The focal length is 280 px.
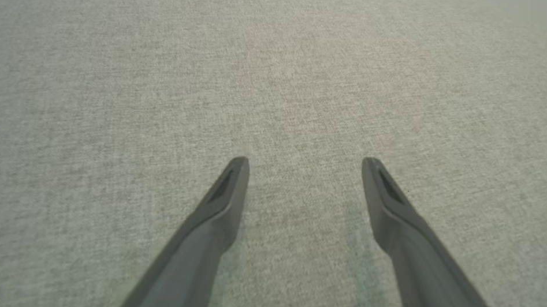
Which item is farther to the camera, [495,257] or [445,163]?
[445,163]

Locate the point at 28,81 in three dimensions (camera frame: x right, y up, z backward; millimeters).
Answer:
(-118, 35, -139)

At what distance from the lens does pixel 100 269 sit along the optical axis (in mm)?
92

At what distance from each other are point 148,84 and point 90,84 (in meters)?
0.03

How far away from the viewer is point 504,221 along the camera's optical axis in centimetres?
11.4

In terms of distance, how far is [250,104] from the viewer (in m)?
0.14

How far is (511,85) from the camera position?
6.96 inches

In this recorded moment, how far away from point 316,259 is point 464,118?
121mm

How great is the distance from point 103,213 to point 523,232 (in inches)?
6.71

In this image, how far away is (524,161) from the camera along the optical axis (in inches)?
5.33

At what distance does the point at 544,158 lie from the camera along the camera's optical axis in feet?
0.45

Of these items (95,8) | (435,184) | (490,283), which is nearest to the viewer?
(490,283)

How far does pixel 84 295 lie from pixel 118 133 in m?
0.06

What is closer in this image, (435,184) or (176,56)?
(435,184)

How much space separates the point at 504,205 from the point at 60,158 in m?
0.19

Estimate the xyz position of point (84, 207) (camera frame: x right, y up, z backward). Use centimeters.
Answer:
(-6.7, -1.9, -10.4)

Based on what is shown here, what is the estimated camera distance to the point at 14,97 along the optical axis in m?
0.13

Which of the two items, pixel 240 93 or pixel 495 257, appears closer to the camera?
pixel 495 257

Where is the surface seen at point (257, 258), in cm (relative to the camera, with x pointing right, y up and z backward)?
(-0.5, -3.7, -9.9)

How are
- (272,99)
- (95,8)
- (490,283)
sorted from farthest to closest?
(95,8) → (272,99) → (490,283)

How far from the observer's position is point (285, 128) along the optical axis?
13.4 centimetres

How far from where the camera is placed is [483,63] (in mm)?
190
